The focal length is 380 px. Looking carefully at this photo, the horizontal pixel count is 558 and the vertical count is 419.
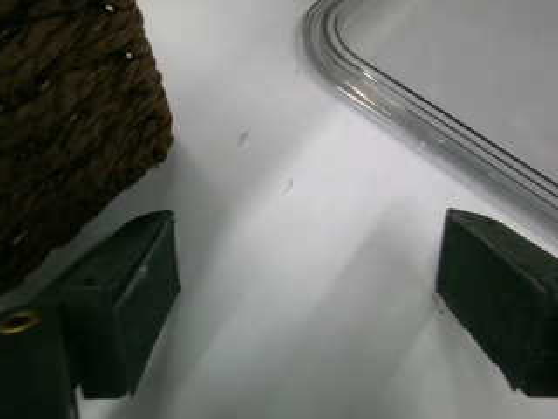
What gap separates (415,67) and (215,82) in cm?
7.4

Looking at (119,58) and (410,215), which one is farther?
(410,215)

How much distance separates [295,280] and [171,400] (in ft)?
0.140

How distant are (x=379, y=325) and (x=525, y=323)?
43 millimetres

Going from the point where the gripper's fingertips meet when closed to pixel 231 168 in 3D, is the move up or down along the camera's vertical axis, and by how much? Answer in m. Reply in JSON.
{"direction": "up", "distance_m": 0.020}

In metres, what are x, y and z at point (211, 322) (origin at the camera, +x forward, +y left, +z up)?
(0.098, 0.017, -0.029)

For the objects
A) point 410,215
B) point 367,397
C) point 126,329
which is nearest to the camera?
point 126,329

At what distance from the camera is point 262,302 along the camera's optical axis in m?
0.101

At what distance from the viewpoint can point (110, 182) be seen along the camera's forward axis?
100 millimetres

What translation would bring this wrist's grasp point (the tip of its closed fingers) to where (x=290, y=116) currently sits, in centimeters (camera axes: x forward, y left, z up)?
(1.4, 0.4, 3.9)

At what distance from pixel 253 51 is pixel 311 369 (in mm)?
109

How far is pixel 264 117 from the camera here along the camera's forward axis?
0.126 meters

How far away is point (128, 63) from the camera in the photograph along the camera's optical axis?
0.082 metres

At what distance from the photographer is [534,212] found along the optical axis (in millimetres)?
118

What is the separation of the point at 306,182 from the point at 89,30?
2.72 inches

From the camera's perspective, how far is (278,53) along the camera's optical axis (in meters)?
0.139

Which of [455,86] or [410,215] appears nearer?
[410,215]

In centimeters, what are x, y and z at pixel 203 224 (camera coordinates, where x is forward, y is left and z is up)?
(10.9, 2.2, -0.4)

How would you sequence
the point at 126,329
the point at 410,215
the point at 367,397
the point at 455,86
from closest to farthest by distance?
the point at 126,329, the point at 367,397, the point at 410,215, the point at 455,86

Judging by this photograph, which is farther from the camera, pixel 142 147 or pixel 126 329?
pixel 142 147

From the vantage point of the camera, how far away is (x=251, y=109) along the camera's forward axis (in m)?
0.127

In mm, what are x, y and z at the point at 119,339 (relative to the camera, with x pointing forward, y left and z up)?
(59, 25, -20)

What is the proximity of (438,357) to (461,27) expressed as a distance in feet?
0.419

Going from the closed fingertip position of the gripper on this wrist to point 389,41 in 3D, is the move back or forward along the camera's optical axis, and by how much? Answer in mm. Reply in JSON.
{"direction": "forward", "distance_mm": 32}

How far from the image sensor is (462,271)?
8.1 cm

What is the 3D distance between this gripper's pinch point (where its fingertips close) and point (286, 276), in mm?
15

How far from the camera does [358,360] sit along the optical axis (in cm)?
9.7
